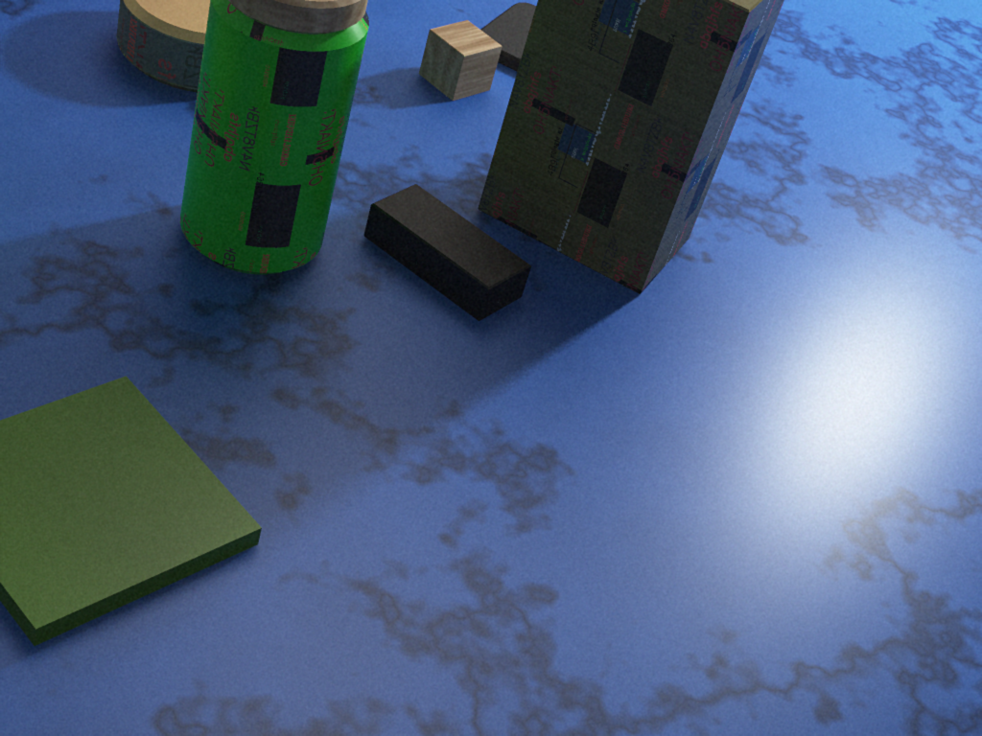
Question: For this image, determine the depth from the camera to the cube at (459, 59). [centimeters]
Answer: about 84.9 cm

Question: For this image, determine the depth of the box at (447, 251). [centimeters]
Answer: about 72.3 cm

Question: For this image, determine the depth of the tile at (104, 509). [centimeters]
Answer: about 57.4 cm

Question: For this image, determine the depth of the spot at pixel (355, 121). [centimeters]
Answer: about 82.5 cm

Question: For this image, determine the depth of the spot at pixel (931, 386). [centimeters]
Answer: about 77.1 cm

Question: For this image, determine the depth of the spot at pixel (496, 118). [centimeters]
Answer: about 86.1 cm

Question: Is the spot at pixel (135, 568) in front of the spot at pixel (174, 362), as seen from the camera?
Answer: yes

